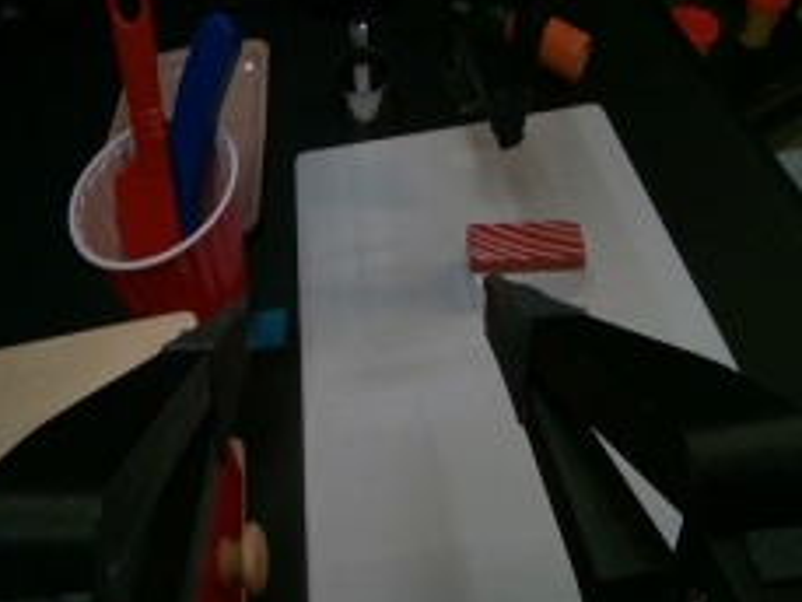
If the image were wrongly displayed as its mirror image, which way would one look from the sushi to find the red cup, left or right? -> right
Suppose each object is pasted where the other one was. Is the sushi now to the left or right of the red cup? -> left
